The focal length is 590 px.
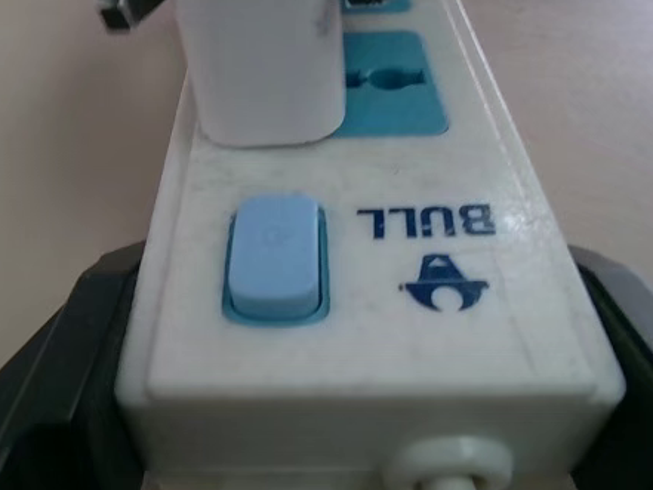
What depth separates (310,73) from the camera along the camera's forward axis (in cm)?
8.4

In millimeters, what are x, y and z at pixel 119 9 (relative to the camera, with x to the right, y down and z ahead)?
(-26, -30, 71)

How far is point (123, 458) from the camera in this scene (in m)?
0.069

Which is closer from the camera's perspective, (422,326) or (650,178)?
(422,326)

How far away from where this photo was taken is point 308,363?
67 millimetres

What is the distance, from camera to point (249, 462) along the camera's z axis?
75mm

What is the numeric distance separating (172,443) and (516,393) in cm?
4.0

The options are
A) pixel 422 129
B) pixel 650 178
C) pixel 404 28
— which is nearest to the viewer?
pixel 422 129

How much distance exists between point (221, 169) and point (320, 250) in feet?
0.077

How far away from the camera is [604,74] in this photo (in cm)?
16.7

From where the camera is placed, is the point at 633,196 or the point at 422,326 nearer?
the point at 422,326

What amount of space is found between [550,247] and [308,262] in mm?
32

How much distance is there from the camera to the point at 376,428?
0.229ft

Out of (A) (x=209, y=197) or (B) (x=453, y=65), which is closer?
(A) (x=209, y=197)

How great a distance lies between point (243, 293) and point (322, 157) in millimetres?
30

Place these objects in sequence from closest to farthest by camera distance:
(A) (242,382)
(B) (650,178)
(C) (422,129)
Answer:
(A) (242,382), (C) (422,129), (B) (650,178)

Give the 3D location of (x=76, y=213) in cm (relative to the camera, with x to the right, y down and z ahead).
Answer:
(-5.4, -0.7, 12.3)

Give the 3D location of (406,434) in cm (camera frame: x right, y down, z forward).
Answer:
(0.9, 2.2, 7.1)

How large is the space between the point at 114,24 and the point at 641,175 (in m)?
0.120

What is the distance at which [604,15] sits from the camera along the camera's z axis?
19.0cm

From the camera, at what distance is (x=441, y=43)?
11.5cm

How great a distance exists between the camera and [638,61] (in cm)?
17.2

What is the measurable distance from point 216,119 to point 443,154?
0.036m
